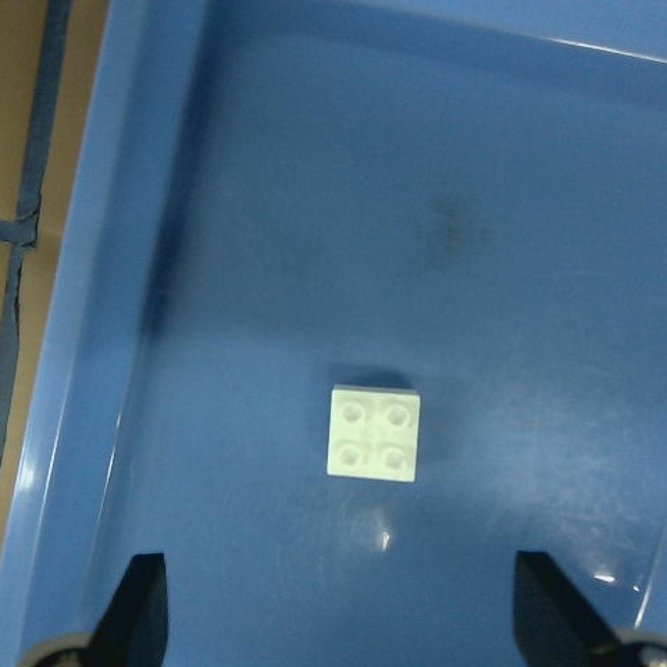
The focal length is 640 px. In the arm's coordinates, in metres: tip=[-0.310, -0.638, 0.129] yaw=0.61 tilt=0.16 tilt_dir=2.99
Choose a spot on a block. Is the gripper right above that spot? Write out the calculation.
Block: at (371, 438)
Where the gripper would land: (355, 480)
Error right in the image ≈ 0.006 m
Error up in the image ≈ 0.016 m
Image right, in the arm's axes = (cos(yaw), sin(yaw)) = (cos(0.61), sin(0.61)) = (0.820, 0.573)
Image up, in the arm's axes = (-sin(yaw), cos(yaw)) = (-0.573, 0.820)
Move = error right × image right + error up × image up = 0.006 × (0.820, 0.573) + 0.016 × (-0.573, 0.820) = (-0.004, 0.017) m
Target = tip + move = (-0.310, -0.638) + (-0.004, 0.017) = (-0.314, -0.621) m
Length of the move = √((-0.004)² + 0.017²) = 0.017 m
Lined up (within 0.02 m)? 0.017 < 0.02, so yes
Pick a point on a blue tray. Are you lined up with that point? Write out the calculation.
Blue tray: at (418, 198)
Where the gripper would land: (355, 480)
Error right in the image ≈ 0.027 m
Error up in the image ≈ 0.113 m
Image right, in the arm's axes = (cos(yaw), sin(yaw)) = (cos(0.61), sin(0.61)) = (0.820, 0.573)
Image up, in the arm's axes = (-sin(yaw), cos(yaw)) = (-0.573, 0.820)
Move = error right × image right + error up × image up = 0.027 × (0.820, 0.573) + 0.113 × (-0.573, 0.820) = (-0.043, 0.108) m
Target = tip + move = (-0.310, -0.638) + (-0.043, 0.108) = (-0.353, -0.530) m
Length of the move = √((-0.043)² + 0.108²) = 0.116 m
Lined up (within 0.02 m)? 0.116 ≥ 0.02, so no
